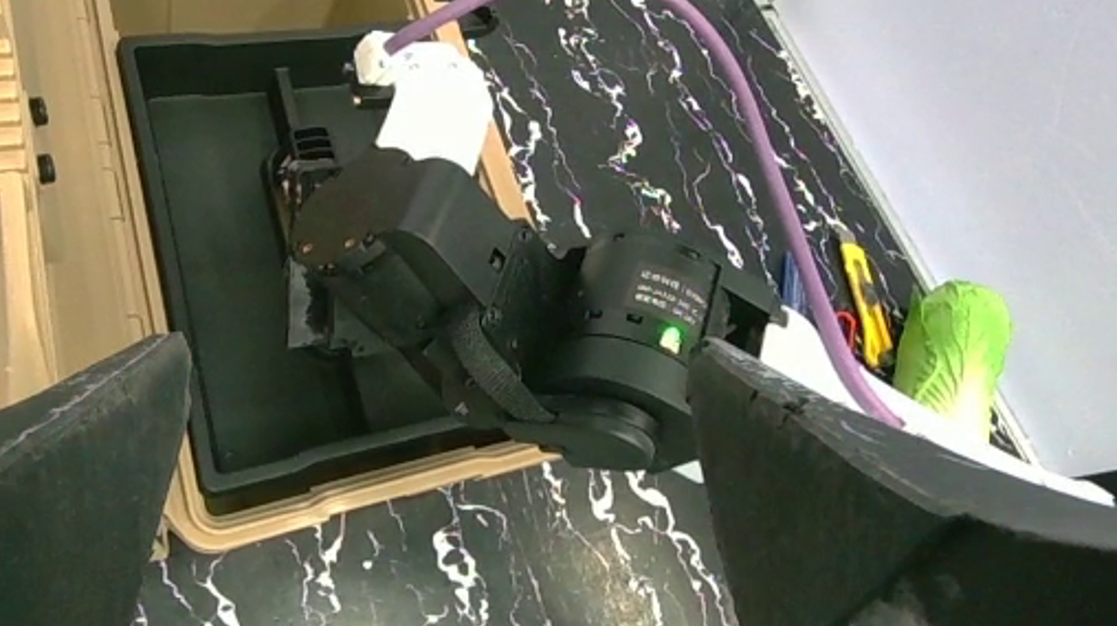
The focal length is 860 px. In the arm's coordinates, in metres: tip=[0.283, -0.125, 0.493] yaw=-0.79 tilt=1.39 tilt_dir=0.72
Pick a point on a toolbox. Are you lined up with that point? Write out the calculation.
Toolbox: at (73, 45)
Where the gripper would land if it went straight down: (226, 621)
Error right in the picture ≈ -0.137 m
Error up in the picture ≈ 0.282 m
Picture right, in the arm's axes = (cos(yaw), sin(yaw)) = (cos(-0.79), sin(-0.79)) = (0.704, -0.710)
Picture up, in the arm's axes = (-sin(yaw), cos(yaw)) = (0.710, 0.704)
Move = error right × picture right + error up × picture up = -0.137 × (0.704, -0.710) + 0.282 × (0.710, 0.704) = (0.104, 0.296) m
New position = tip + move = (0.283, -0.125) + (0.104, 0.296) = (0.387, 0.171) m
Distance to move = √(0.104² + 0.296²) = 0.314 m
Lined up (within 0.02 m)? 0.314 ≥ 0.02, so no
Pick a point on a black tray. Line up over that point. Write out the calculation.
Black tray: at (282, 420)
Where the gripper would land if it went straight down: (226, 621)
Error right in the picture ≈ 0.011 m
Error up in the picture ≈ 0.096 m
Picture right, in the arm's axes = (cos(yaw), sin(yaw)) = (cos(-0.79), sin(-0.79)) = (0.704, -0.710)
Picture up, in the arm's axes = (-sin(yaw), cos(yaw)) = (0.710, 0.704)
Move = error right × picture right + error up × picture up = 0.011 × (0.704, -0.710) + 0.096 × (0.710, 0.704) = (0.076, 0.060) m
New position = tip + move = (0.283, -0.125) + (0.076, 0.060) = (0.359, -0.065) m
Distance to move = √(0.076² + 0.060²) = 0.097 m
Already lined up (within 0.02 m)? 0.097 ≥ 0.02, so no
